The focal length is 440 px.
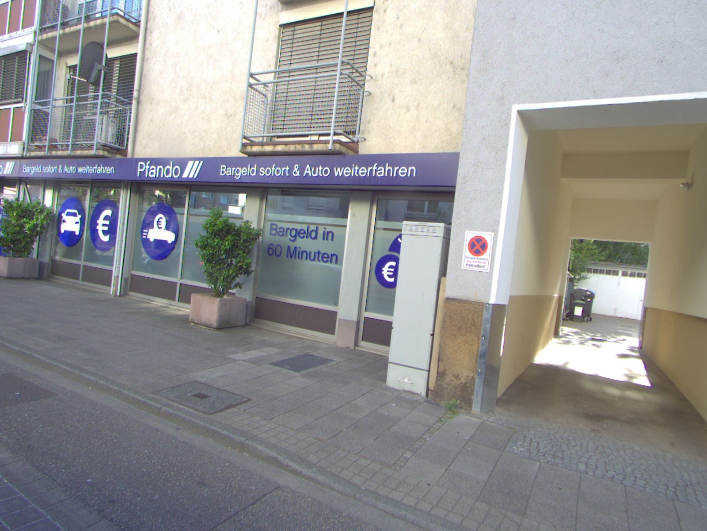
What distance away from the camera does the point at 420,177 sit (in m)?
5.97

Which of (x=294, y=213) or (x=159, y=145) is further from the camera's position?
(x=159, y=145)

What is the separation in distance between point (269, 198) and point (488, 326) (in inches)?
198

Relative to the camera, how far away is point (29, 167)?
36.3 feet

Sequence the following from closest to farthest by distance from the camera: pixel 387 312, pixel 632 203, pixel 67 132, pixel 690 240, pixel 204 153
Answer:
pixel 387 312
pixel 690 240
pixel 204 153
pixel 67 132
pixel 632 203

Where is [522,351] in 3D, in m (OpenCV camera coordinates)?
(2.59, 1.27, 6.60)

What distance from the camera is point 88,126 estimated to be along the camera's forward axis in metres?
9.91

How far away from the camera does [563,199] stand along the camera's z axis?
10.1 meters

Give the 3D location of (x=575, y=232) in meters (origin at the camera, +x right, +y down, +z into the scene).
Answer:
(6.88, -0.99, 13.36)

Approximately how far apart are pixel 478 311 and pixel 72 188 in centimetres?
1158

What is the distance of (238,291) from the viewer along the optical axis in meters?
8.08

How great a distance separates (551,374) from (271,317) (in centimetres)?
487

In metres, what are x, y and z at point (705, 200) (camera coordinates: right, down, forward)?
(5.33, -0.94, 6.50)

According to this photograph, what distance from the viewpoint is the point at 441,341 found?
4738 millimetres

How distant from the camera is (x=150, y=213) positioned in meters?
9.58

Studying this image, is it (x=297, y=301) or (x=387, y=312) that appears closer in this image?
(x=387, y=312)

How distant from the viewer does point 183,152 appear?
9023 mm

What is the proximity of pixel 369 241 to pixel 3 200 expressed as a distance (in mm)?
9854

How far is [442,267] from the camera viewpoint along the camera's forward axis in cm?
490

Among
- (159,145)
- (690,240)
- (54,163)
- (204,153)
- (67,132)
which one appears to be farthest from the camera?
(67,132)

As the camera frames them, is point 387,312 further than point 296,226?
No

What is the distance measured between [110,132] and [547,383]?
995 cm

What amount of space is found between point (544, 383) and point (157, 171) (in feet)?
25.7
